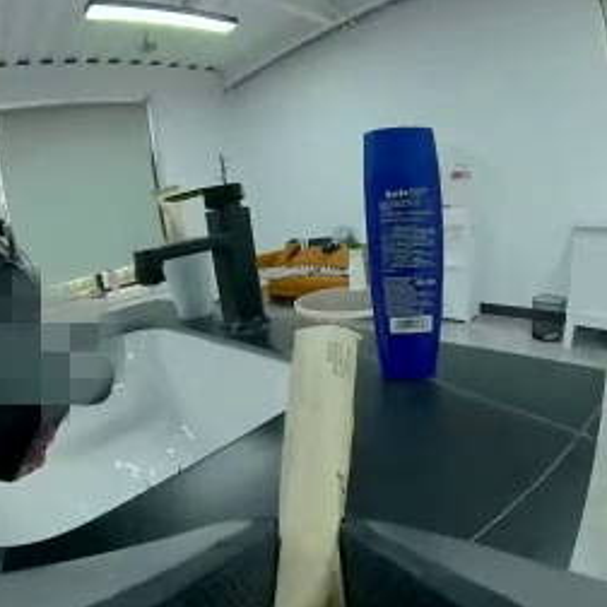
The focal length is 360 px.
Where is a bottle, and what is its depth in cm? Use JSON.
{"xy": [403, 285], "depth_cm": 25.4}
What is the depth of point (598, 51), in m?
1.66
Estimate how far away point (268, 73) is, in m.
3.63
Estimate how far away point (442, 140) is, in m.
2.68
